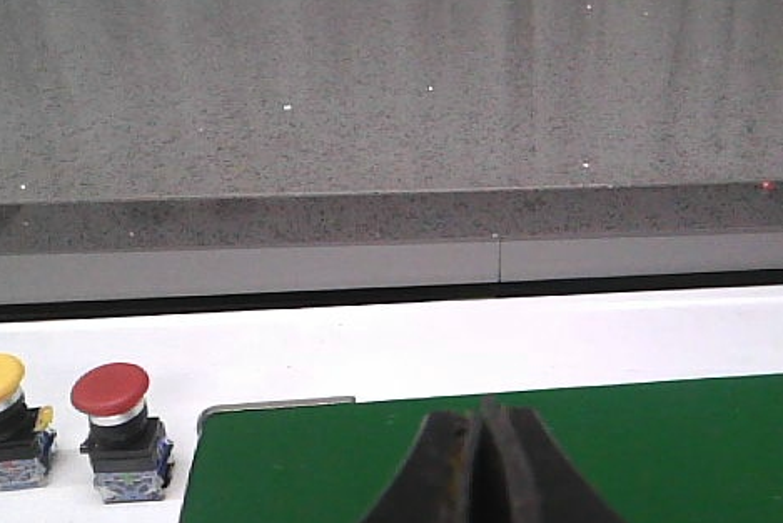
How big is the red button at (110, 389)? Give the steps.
Real size ≈ 3.7 cm
Endpoints: (72, 389), (146, 389)
Size in the image = 146 − 72 = 74 px
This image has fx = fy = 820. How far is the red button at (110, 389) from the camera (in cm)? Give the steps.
Depth = focal length × real size / size in the image = 820 × 3.7 / 74 = 41.0 cm
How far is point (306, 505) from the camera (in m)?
0.37
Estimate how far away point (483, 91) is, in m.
0.72
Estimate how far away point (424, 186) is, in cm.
57.4
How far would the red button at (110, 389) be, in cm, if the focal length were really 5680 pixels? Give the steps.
Depth = focal length × real size / size in the image = 5680 × 3.7 / 74 = 284.0 cm
